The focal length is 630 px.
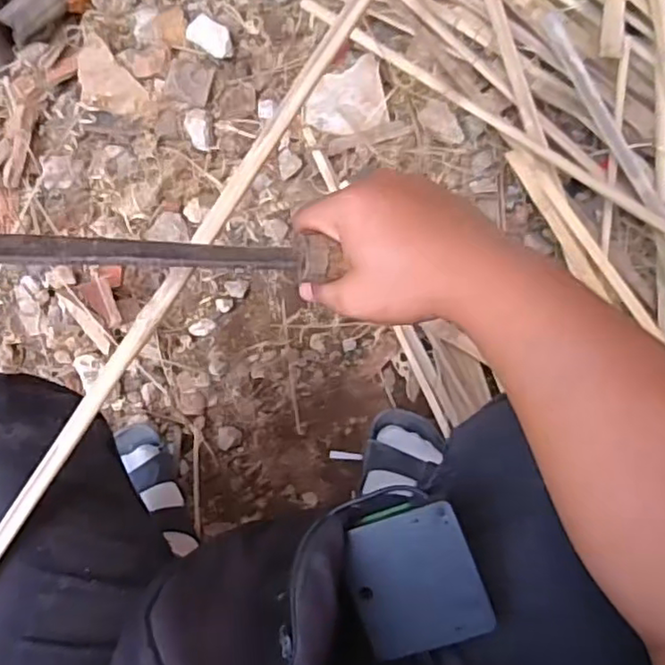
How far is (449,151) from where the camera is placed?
886 mm

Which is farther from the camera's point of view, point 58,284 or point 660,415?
point 58,284

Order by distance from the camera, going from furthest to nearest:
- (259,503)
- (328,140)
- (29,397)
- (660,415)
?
(328,140)
(259,503)
(29,397)
(660,415)

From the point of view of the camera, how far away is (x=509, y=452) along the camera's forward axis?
403 mm

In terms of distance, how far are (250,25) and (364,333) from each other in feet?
1.438

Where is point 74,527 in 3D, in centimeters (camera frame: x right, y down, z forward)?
(-16.5, 12.5, 37.8)

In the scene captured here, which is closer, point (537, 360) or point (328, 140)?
point (537, 360)

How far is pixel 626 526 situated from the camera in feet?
1.022

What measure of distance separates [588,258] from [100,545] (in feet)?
2.156

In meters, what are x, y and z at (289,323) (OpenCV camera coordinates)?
(-0.060, -0.010, 0.837)

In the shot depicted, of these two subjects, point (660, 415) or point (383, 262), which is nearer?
point (660, 415)

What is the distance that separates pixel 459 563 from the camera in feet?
1.154

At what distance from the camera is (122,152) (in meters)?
0.826

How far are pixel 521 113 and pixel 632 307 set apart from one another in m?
0.275

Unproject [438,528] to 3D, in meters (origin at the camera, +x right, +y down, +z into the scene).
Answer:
(0.059, 0.111, 0.356)

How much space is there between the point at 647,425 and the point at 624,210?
0.614 metres

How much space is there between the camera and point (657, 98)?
2.748 ft

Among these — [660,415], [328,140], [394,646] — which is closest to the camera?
[660,415]

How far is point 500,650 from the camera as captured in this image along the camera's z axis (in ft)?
1.191

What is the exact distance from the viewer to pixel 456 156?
2.900 ft

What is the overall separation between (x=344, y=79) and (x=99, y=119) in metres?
0.322

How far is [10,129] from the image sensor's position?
0.813 m

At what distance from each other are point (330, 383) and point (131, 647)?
1.669 feet
